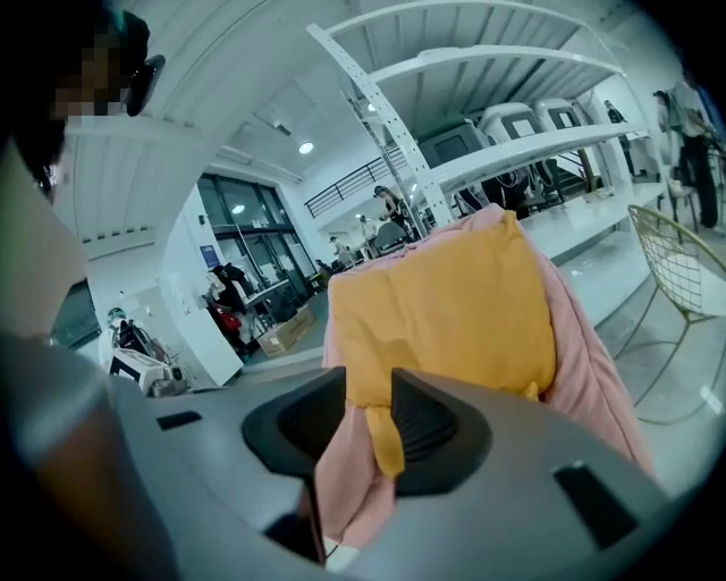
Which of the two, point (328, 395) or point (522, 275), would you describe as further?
point (522, 275)

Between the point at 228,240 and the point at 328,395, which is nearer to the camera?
the point at 328,395

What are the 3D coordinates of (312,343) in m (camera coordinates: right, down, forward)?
(-0.615, 0.649, 1.774)

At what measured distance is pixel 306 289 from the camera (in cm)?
499.5

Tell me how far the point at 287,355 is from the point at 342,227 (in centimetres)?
481.9

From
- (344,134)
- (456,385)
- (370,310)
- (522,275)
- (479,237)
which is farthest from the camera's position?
(344,134)

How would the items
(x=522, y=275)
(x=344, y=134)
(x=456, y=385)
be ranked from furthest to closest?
(x=344, y=134), (x=522, y=275), (x=456, y=385)

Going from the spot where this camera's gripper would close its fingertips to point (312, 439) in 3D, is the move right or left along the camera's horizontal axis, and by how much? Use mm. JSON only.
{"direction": "left", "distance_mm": 22}

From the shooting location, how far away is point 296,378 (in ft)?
0.261

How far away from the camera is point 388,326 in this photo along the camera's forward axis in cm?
35.7

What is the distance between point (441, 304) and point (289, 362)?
187.4 cm

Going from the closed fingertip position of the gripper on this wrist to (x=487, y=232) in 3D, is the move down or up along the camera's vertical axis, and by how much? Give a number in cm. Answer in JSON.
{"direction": "up", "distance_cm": 16.1}

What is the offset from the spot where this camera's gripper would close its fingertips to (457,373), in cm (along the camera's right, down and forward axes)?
(16.7, 10.8, 15.9)

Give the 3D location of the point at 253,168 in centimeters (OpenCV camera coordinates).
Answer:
(-339.8, -342.6, 391.7)

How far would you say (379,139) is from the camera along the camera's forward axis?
857mm

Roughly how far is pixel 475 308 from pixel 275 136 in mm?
5671

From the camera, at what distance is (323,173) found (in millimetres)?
5172

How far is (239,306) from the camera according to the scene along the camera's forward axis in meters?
2.430

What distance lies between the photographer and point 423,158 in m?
0.409

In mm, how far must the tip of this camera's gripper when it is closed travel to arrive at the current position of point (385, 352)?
265

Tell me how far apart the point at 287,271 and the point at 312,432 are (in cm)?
511.7

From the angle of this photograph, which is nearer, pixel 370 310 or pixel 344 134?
pixel 370 310

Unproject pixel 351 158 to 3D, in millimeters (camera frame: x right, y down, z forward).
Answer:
(-565, -4095, 4810)

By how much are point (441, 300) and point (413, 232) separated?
284.6cm

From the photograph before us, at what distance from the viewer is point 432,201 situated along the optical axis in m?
0.442

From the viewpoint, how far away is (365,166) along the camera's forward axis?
15.782 ft

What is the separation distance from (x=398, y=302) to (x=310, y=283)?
5.132m
